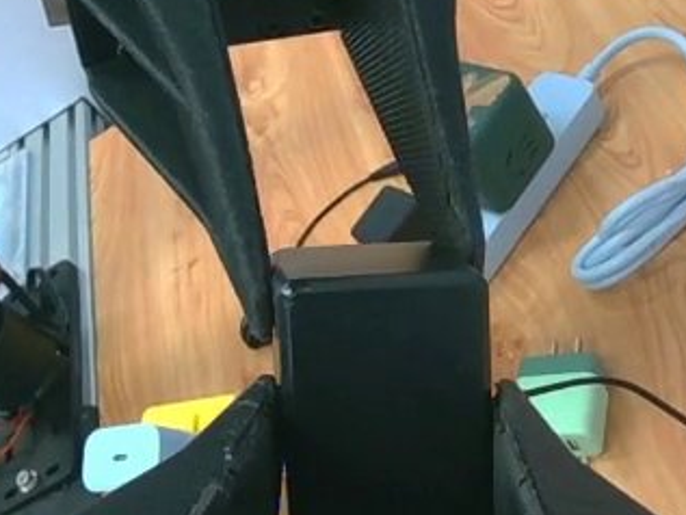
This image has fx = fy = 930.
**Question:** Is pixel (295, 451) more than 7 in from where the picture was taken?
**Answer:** nope

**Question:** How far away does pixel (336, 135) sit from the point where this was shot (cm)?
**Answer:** The depth is 67.6 cm.

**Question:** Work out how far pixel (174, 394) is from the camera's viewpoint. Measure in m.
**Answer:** Somewhere near 0.614 m.

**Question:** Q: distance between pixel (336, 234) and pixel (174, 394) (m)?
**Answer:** 0.148 m

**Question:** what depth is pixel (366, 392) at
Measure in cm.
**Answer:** 13.1 cm, roughly.

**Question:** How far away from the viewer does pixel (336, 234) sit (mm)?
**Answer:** I'd say 617 mm.

